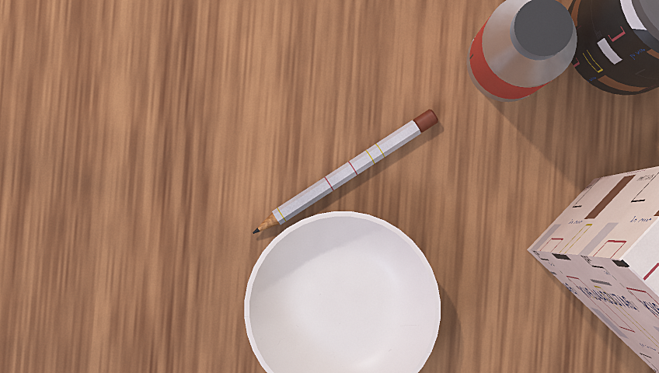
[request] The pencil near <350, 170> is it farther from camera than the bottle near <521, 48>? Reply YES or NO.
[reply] YES
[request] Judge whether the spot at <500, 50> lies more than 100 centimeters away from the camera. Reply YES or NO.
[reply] NO
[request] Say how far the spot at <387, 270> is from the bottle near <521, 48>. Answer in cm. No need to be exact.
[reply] 17 centimeters
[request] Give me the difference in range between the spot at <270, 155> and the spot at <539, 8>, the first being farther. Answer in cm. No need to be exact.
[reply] 11 centimeters
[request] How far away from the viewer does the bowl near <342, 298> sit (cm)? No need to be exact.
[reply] 63 centimeters
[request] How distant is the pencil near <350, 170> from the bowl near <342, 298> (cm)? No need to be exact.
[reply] 8 centimeters
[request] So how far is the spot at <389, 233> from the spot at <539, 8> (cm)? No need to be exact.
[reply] 16 centimeters
